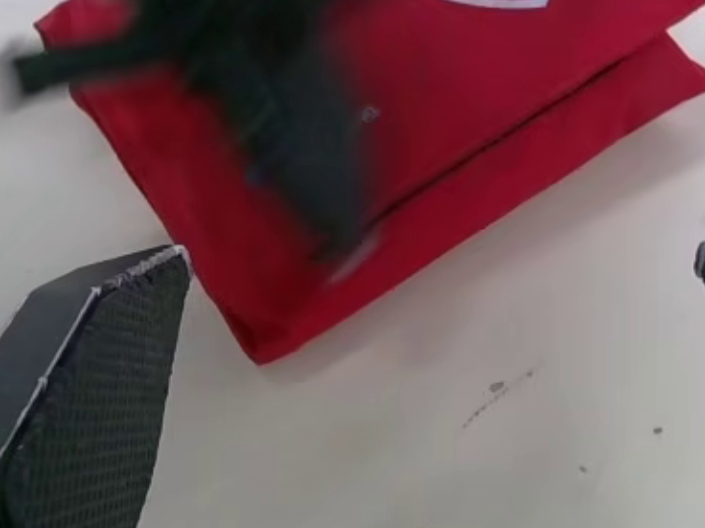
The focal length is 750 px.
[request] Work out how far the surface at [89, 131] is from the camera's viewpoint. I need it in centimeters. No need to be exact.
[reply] 28 cm, roughly.
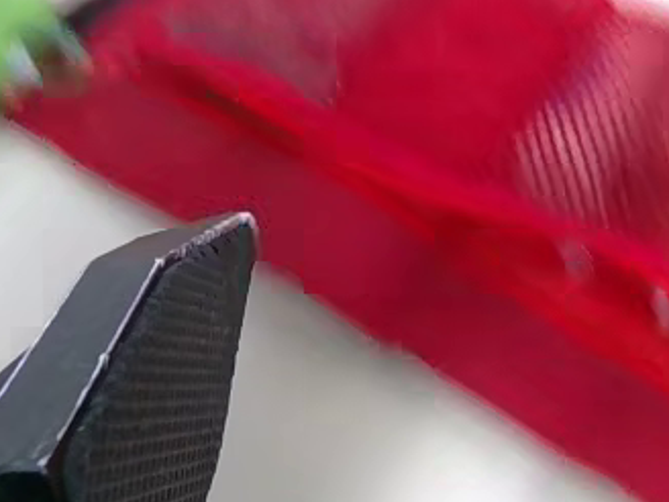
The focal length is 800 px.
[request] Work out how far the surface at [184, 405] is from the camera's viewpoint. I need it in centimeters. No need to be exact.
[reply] 8 cm, roughly.
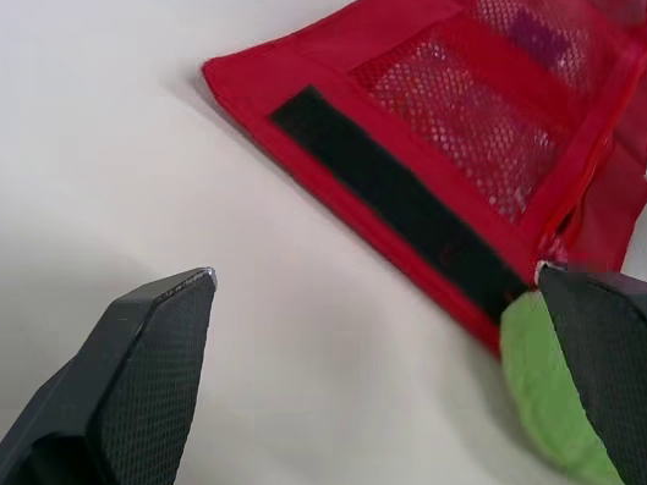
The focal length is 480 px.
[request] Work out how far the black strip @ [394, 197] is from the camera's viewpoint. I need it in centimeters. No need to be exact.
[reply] 17 cm, roughly.
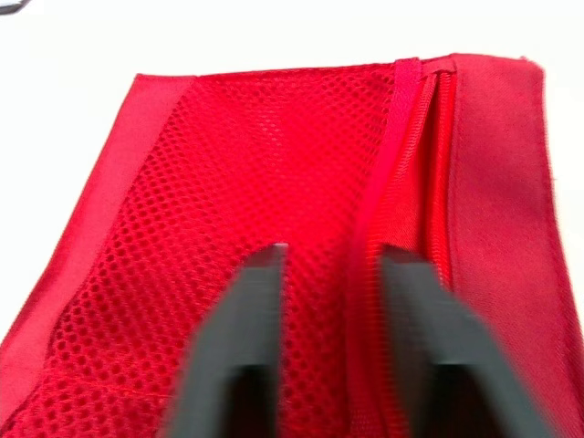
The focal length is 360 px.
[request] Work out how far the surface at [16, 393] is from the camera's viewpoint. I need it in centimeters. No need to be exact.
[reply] 10 cm, roughly.
